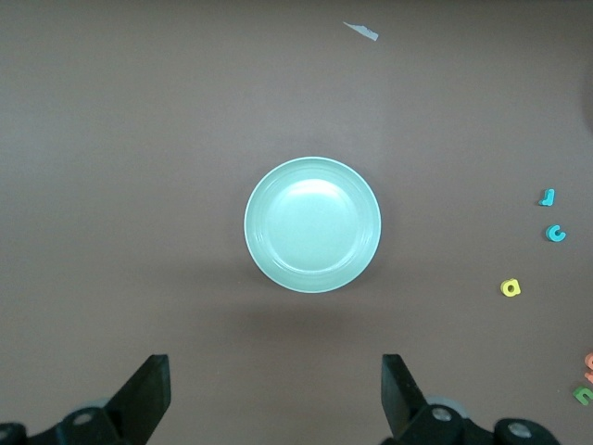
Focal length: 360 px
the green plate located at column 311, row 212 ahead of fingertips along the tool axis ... 15 inches
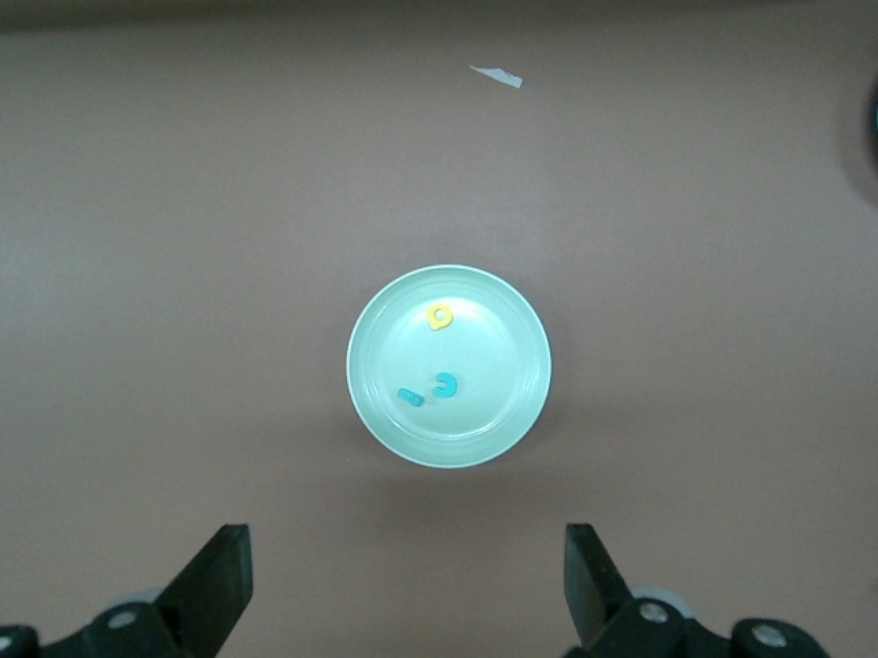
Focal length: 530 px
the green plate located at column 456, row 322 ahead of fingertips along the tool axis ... 15 inches
